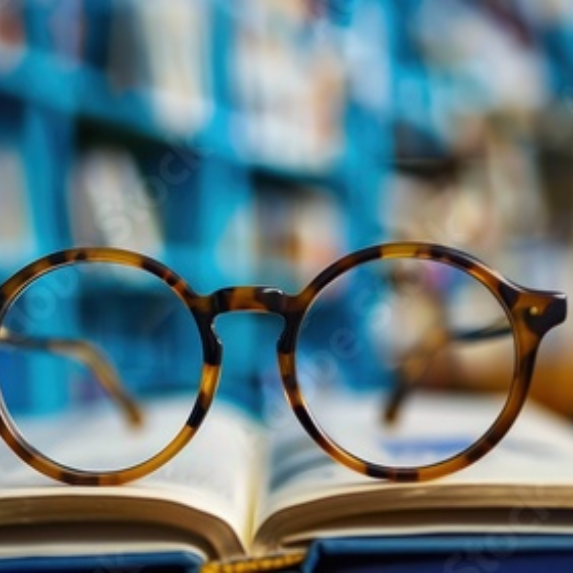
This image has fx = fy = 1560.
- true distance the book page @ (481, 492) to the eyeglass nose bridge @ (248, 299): 73 mm
